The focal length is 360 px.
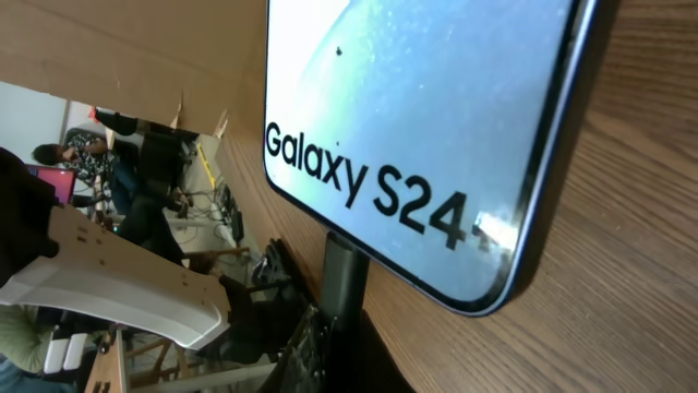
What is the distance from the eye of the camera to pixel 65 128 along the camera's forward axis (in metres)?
3.424

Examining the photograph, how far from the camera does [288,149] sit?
8.9 centimetres

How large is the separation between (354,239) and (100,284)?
0.288 metres

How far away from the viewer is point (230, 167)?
818 mm

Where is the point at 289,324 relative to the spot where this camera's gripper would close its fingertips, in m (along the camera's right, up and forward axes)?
(-0.073, -0.133, 0.362)

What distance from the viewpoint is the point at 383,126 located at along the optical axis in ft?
0.206

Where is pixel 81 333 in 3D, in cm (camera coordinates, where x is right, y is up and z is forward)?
(-111.3, -58.3, 147.3)

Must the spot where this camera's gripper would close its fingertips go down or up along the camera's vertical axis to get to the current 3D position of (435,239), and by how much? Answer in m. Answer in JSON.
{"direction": "up", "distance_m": 0.028}

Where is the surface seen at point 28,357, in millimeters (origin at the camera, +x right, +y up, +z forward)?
(-1312, -673, 1454)

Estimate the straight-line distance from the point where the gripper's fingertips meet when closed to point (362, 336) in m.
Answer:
0.023

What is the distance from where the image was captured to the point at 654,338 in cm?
23.6

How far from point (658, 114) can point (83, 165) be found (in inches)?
156.11

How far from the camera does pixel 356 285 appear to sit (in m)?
0.082

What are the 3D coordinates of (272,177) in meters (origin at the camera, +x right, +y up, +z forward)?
(-0.020, 0.005, 0.098)

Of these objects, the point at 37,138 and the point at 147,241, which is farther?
the point at 37,138

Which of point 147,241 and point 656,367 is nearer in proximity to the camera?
point 656,367

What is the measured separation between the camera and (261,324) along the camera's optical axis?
41.7 cm

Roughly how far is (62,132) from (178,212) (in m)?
1.481

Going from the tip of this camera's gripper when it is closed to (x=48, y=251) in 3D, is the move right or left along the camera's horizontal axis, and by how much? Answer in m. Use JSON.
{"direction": "left", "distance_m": 0.200}

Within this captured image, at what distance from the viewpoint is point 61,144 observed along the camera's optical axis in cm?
337.2

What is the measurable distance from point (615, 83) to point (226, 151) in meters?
0.761

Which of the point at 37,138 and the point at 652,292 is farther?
the point at 37,138

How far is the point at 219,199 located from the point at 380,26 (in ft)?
9.638

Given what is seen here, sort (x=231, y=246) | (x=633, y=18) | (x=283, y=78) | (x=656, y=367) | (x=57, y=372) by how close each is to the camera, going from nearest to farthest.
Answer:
1. (x=283, y=78)
2. (x=656, y=367)
3. (x=633, y=18)
4. (x=57, y=372)
5. (x=231, y=246)

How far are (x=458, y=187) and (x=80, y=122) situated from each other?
439.5 centimetres

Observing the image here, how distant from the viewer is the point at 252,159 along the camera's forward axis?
2.406 feet

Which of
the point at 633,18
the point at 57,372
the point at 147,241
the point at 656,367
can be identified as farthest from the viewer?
the point at 147,241
